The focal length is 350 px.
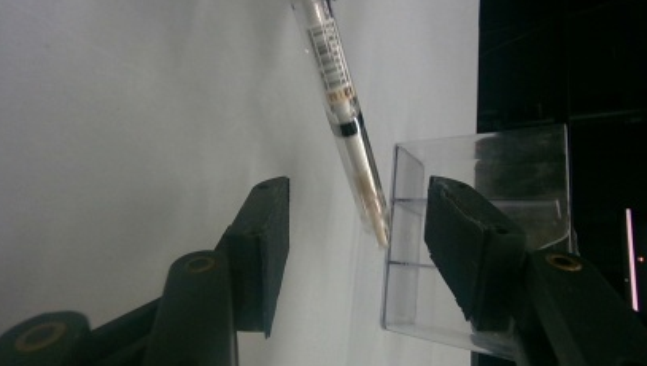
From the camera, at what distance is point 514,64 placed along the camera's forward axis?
1378mm

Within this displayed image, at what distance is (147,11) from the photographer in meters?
0.11

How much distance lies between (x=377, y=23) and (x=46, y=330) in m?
0.25

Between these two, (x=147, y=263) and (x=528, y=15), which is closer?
(x=147, y=263)

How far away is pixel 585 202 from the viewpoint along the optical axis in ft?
4.80

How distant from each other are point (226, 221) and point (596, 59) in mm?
1628

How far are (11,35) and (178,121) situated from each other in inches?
1.75

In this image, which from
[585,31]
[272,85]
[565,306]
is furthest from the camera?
[585,31]

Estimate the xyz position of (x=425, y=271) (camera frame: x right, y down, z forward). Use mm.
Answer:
(63, 55, 214)

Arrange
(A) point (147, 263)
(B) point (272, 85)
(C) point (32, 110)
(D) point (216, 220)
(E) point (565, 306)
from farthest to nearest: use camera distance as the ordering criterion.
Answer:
(B) point (272, 85), (D) point (216, 220), (A) point (147, 263), (C) point (32, 110), (E) point (565, 306)

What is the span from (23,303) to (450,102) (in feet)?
1.28

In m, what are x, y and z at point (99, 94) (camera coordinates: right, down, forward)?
(-0.063, -0.025, 0.096)

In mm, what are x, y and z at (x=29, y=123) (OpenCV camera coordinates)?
(-71, -14, 84)

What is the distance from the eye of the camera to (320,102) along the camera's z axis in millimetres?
182

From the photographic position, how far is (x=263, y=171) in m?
0.15

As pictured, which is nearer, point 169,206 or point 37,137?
point 37,137

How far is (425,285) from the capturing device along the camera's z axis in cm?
21.2

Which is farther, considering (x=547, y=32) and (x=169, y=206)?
(x=547, y=32)

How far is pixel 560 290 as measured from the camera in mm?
62

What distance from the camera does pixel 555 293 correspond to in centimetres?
6.1

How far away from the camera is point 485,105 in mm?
1449

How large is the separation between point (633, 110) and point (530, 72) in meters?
0.43

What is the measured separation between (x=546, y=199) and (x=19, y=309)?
21.7 cm
